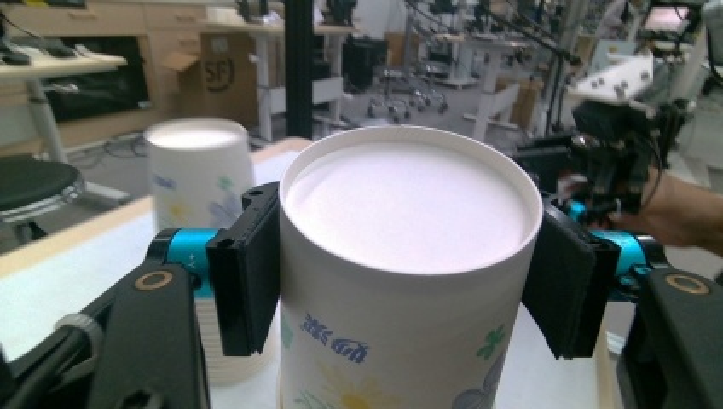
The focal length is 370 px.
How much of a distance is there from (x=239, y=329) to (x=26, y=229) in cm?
122.0

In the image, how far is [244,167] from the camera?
0.710ft

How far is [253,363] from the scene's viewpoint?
0.27 m

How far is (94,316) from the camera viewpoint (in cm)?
6.6

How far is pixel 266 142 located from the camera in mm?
2390

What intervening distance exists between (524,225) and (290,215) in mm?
48

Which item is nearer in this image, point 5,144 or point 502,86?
point 5,144

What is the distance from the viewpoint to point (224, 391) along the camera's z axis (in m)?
0.26

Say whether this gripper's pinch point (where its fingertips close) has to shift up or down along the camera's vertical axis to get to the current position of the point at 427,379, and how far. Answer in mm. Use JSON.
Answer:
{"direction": "down", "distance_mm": 28}

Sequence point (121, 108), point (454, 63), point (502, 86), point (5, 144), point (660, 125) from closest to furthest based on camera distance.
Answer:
point (660, 125) → point (5, 144) → point (121, 108) → point (502, 86) → point (454, 63)

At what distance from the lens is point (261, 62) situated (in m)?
2.15

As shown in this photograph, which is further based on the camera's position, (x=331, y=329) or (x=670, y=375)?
(x=331, y=329)

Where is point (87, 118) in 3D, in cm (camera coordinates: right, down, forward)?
(-167.6, -52.5, 224.5)

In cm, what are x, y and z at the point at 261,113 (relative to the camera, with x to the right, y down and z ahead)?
(-62.1, -56.4, 229.6)

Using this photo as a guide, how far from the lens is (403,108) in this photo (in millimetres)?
3472

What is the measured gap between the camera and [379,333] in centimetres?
6.9

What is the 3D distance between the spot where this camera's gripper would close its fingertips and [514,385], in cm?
24.1

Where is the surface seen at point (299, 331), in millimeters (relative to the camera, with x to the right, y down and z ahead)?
(-14, 28, 81)

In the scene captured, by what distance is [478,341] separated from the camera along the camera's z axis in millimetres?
74

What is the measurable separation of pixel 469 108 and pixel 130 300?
4.04m

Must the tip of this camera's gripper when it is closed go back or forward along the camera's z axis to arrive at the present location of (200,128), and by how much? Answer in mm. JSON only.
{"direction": "forward", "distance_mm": 107}

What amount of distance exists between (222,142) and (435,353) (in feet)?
0.56

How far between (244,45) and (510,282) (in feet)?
8.97

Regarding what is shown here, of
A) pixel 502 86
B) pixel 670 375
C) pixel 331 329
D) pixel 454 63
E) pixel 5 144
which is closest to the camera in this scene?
pixel 670 375

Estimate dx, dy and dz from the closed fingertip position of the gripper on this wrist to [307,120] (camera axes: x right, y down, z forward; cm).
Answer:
(-22.7, -34.6, 138.1)

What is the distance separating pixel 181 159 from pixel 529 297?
17.7cm
